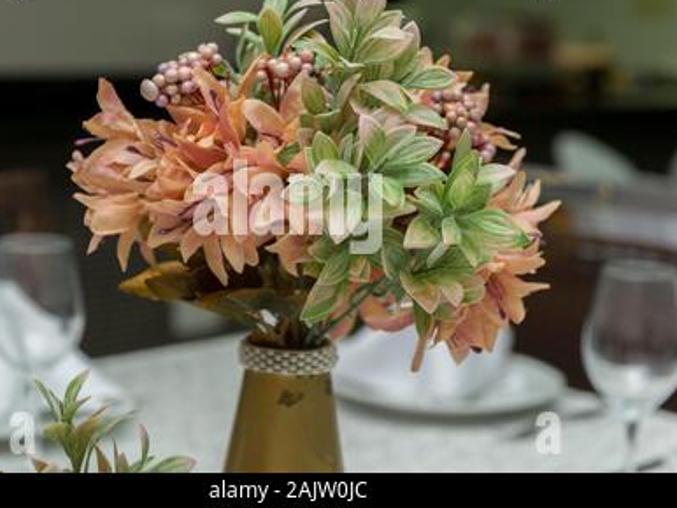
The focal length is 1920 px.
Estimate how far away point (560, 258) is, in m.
2.502
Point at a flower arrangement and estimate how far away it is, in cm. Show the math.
Position in the image: (318, 183)
Edges: (86, 130), (539, 232)
Size in the image = sqrt((539 - 86)^2 + (232 - 130)^2) = 464 px
Real size ≈ 32.4 cm
Distance from the camera = focal length * real size / size in the image = 1920 * 32.4 / 464 = 134.1 cm
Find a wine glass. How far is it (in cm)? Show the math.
Position in the image: (34, 303)
Edges: (30, 410), (35, 233)
Size in the image = sqrt((35 - 30)^2 + (410 - 233)^2) = 177 px
Real size ≈ 16.3 cm
Distance from the camera = focal length * real size / size in the image = 1920 * 16.3 / 177 = 176.8 cm
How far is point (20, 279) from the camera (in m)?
1.757
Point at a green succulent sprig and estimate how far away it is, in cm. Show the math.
Position in the image: (423, 219)
Edges: (311, 247), (509, 216)
Size in the image = sqrt((509 - 311)^2 + (247 - 216)^2) = 200 px
Real size ≈ 13.6 cm
Distance from the camera = focal length * real size / size in the image = 1920 * 13.6 / 200 = 130.6 cm
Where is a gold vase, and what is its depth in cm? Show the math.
Position in the image: (285, 412)
Edges: (281, 472), (290, 351)
Size in the image = sqrt((290 - 281)^2 + (472 - 351)^2) = 121 px
Real size ≈ 9.3 cm
Distance from the camera = focal length * real size / size in the image = 1920 * 9.3 / 121 = 147.6 cm
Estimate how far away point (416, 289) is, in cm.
130.2
